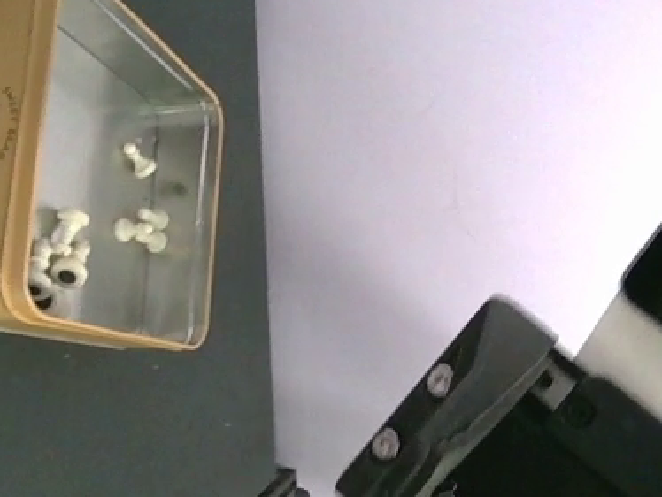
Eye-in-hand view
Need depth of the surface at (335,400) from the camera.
Estimated at 78.3cm.

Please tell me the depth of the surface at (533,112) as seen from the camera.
Approximately 71.5cm.

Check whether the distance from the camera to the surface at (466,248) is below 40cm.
no

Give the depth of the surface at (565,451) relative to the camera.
Around 16.5cm.

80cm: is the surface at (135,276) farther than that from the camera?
no

